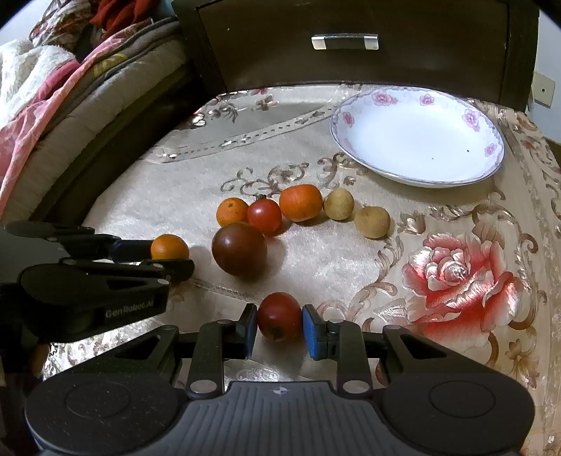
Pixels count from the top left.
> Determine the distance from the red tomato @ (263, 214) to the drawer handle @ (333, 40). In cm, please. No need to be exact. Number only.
26
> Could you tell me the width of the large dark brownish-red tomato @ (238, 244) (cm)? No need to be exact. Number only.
4
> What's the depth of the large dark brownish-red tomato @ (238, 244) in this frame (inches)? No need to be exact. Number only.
7
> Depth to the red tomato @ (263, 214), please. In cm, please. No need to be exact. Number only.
20
